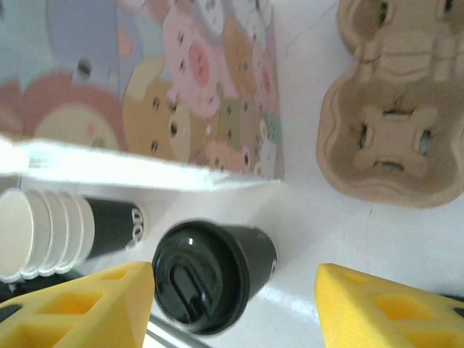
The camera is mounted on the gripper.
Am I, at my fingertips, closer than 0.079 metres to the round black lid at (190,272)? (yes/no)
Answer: No
